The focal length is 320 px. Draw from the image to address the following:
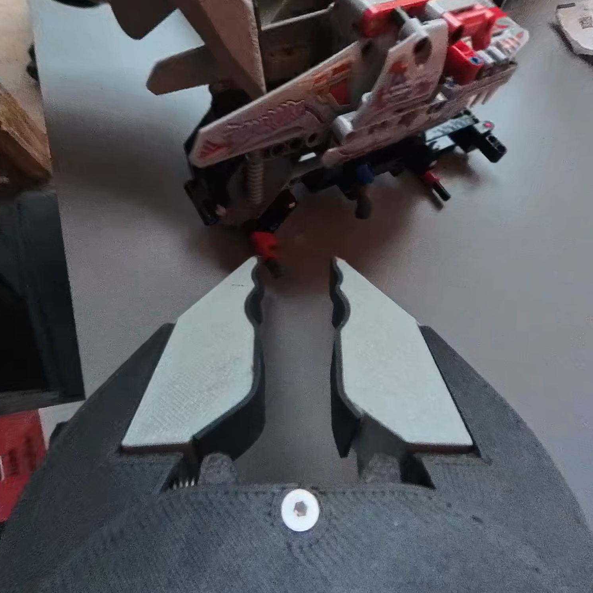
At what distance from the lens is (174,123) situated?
8.18 inches

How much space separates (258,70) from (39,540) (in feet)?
0.441

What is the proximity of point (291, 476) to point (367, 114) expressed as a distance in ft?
0.500

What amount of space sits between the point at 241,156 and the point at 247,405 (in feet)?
0.341

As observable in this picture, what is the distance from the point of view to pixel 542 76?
24.1 centimetres

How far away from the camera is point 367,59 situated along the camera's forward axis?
0.114 metres

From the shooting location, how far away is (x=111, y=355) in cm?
15.6

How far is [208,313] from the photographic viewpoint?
0.324ft

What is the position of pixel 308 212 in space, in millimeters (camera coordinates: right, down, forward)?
(7, -50, 190)

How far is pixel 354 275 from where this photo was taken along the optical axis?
11.9cm

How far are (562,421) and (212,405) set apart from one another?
0.175 meters

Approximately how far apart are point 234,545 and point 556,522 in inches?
2.04

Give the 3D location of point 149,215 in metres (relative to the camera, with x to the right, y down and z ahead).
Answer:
(-0.085, -0.047, 0.184)

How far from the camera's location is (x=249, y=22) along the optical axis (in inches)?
4.10

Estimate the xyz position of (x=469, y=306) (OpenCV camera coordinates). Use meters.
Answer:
(0.095, 0.006, 0.174)

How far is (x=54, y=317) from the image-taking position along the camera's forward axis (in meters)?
0.259

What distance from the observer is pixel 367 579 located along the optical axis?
1.71 inches
